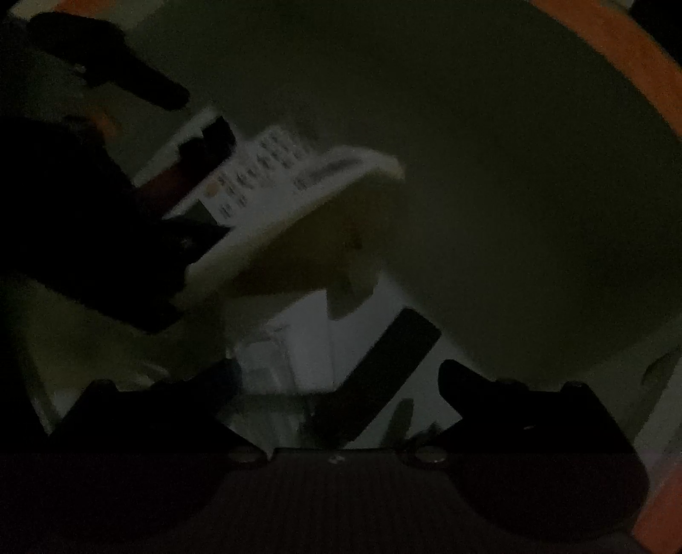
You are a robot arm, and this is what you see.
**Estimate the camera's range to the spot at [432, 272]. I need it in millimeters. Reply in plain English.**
156 mm.

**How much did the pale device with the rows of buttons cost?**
Can't tell from the photo.

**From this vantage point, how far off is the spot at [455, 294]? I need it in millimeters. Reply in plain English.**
Maybe 153 mm.

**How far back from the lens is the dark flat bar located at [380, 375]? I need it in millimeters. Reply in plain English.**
Roughly 149 mm from the viewpoint.

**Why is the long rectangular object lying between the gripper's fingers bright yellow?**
It isn't bright yellow; it looks dark, nearly black.

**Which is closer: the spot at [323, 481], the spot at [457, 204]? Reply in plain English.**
The spot at [323, 481], I think.

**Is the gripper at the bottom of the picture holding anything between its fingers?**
No, it looks empty.

